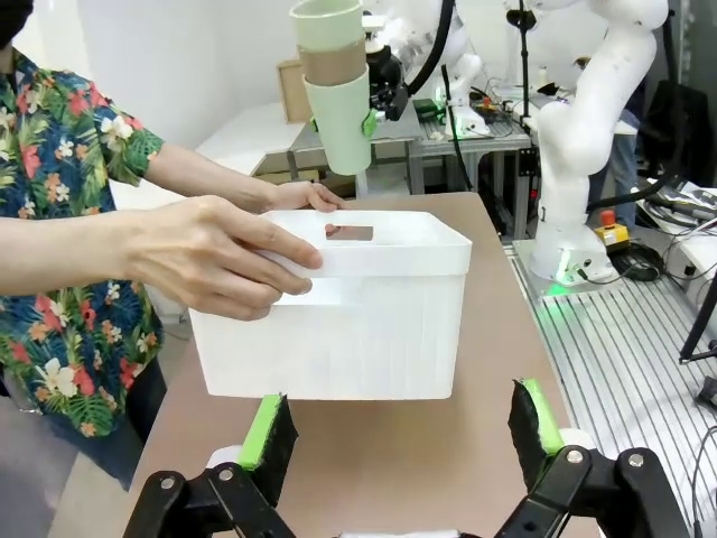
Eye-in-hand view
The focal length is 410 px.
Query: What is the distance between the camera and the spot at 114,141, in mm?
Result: around 610 mm
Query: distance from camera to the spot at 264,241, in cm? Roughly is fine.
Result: around 27 cm
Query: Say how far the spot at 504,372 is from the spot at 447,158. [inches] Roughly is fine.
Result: around 89 in
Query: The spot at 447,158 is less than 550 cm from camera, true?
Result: yes
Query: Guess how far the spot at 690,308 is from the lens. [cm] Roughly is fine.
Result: around 76 cm
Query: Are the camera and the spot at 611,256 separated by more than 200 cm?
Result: no
